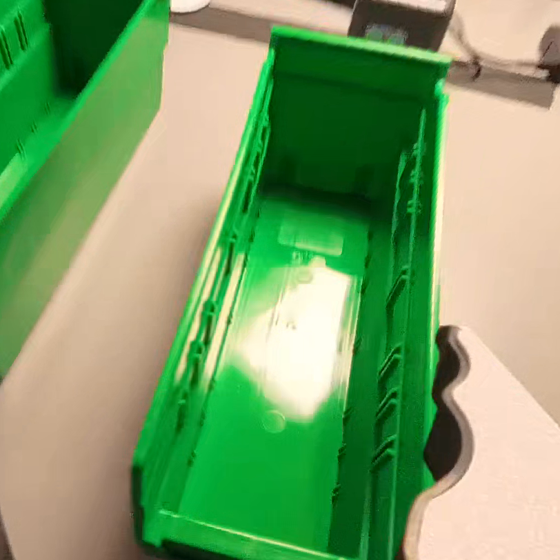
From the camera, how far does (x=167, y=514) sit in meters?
0.218

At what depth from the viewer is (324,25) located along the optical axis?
565 mm

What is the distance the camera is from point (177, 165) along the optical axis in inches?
16.65

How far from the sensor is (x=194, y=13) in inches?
21.71

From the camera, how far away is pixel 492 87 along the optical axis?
1.758ft

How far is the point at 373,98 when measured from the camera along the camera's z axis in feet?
1.229
